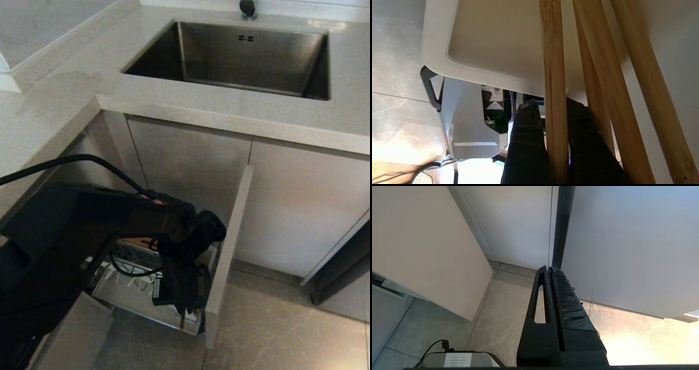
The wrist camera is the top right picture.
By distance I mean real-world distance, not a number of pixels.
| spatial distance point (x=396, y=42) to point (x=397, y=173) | 103 centimeters |
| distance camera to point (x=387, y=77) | 101 centimeters |
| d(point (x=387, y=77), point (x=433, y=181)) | 87 centimeters |
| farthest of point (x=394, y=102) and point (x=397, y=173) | point (x=397, y=173) |
